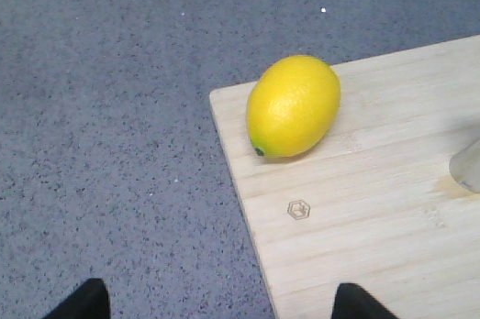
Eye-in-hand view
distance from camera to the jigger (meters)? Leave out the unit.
0.340

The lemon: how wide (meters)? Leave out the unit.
0.068

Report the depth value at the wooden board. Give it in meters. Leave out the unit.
0.337

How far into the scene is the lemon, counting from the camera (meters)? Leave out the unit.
0.324

